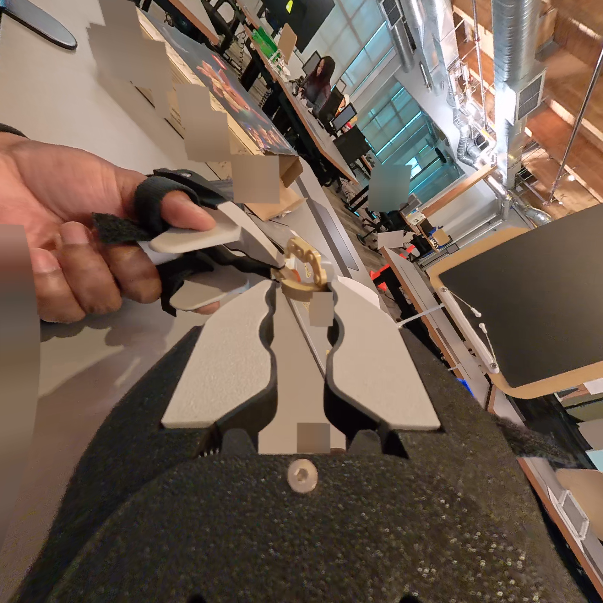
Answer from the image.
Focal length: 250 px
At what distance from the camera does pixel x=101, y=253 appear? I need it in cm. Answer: It's roughly 15 cm from the lens.
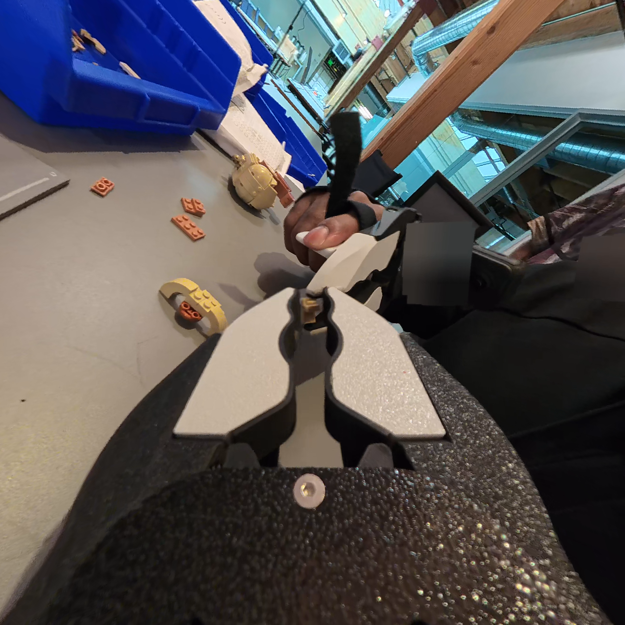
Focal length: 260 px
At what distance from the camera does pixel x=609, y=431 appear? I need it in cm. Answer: It's roughly 22 cm from the lens.
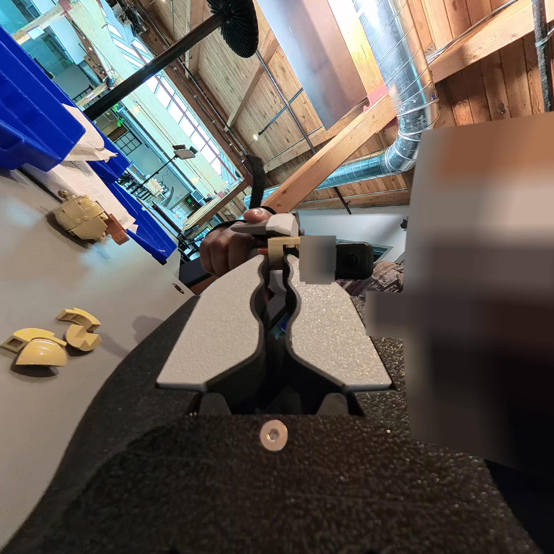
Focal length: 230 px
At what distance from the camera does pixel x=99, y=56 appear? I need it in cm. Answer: It's roughly 468 cm from the lens.
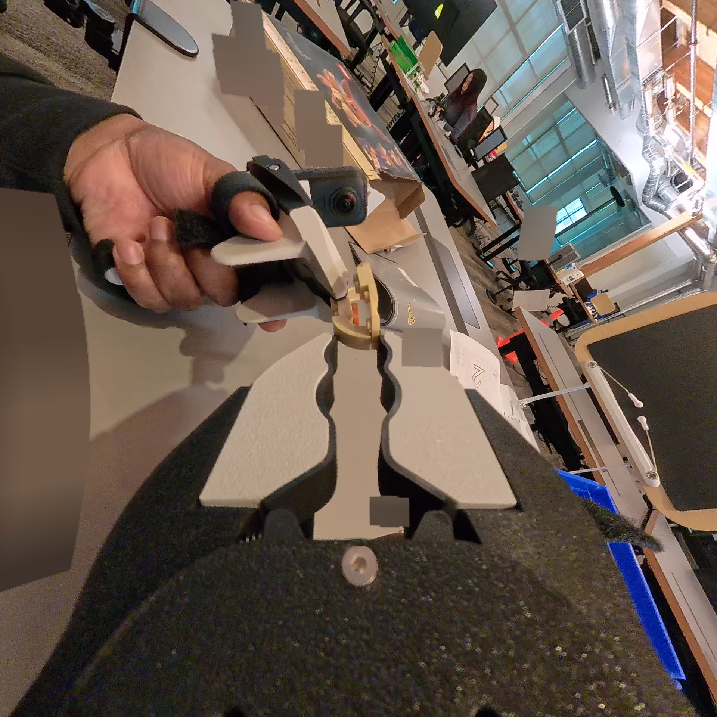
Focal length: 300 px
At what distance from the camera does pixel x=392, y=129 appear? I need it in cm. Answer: It's roughly 319 cm from the lens.
